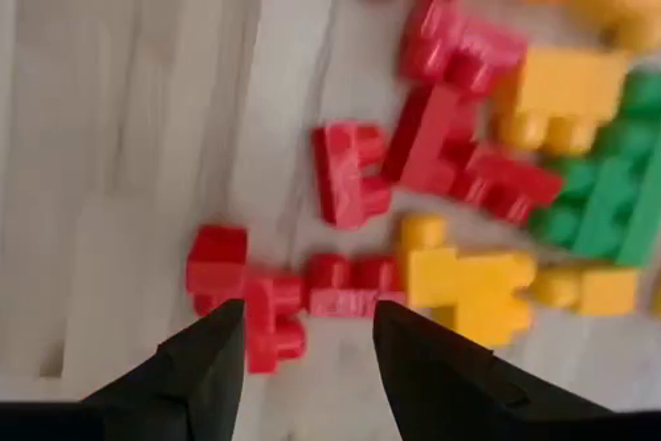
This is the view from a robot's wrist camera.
1. Suppose the red block at column 347, row 285 gets packed so it sits right over the yellow block at column 557, row 98. In the photo, does the red block at column 347, row 285 move right or left?
right
2. Wedging a spacer between the yellow block at column 557, row 98 and the red block at column 347, row 285, should it be placed just left or right of the yellow block at column 557, row 98 in the image?
left
